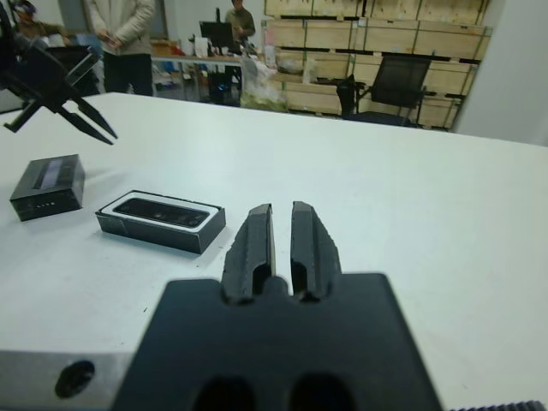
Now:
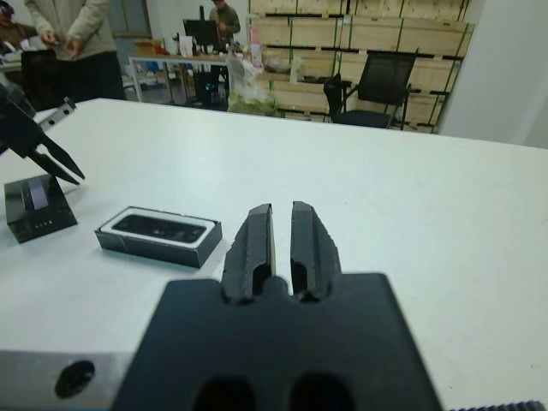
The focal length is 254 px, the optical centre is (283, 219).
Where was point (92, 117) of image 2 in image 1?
[104, 109]
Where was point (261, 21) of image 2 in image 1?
[276, 23]
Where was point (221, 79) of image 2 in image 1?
[234, 80]
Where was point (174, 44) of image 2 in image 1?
[189, 46]
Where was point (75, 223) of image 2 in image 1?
[79, 207]
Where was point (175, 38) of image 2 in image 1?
[191, 40]
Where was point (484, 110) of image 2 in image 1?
[501, 115]
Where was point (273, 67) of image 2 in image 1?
[286, 68]
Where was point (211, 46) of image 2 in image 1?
[225, 48]
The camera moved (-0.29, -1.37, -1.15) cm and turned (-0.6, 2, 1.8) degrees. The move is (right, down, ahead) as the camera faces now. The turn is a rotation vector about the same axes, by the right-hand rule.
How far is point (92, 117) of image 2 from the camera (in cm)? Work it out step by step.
Match in image 1: (104, 109)
Lens distortion: small
With the camera's turn undone = (104, 109) rotated by (0.6, -2, -1.8) degrees = (86, 109)
Disparity in y = 109 - 117 = -8 px, too small to triangulate
Estimated depth ≈ 63.2 cm
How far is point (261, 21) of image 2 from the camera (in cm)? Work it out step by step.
Match in image 1: (276, 23)
Lens distortion: small
With the camera's turn undone = (276, 23) rotated by (0.6, -2, -1.8) degrees = (261, 19)
Disparity in y = 19 - 21 = -2 px, too small to triangulate
Estimated depth ≈ 251.1 cm
